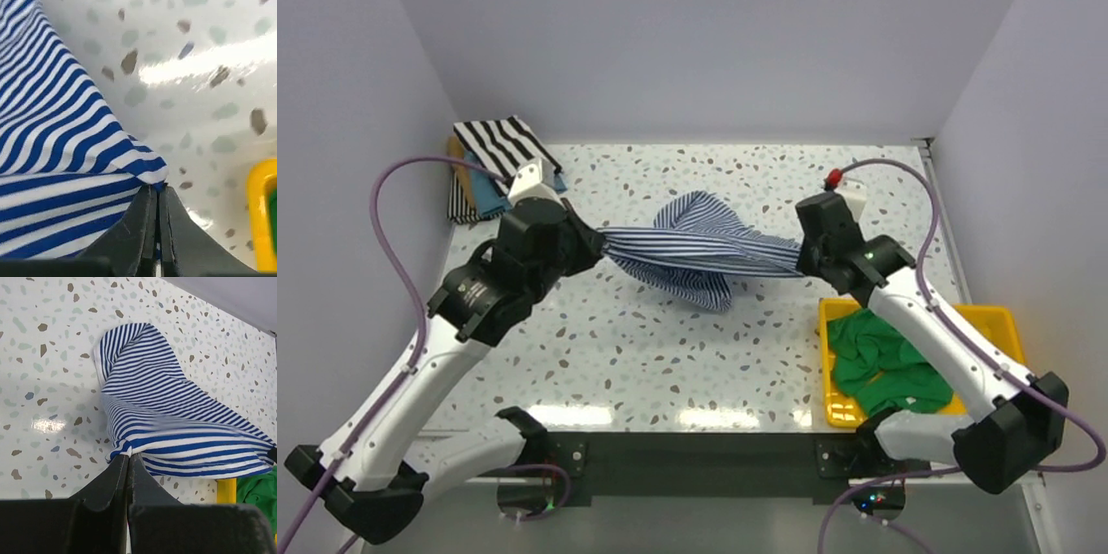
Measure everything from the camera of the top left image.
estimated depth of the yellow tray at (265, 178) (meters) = 0.248
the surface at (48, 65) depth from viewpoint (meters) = 0.279
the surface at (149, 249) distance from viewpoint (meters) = 0.089
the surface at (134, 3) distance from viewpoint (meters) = 0.317
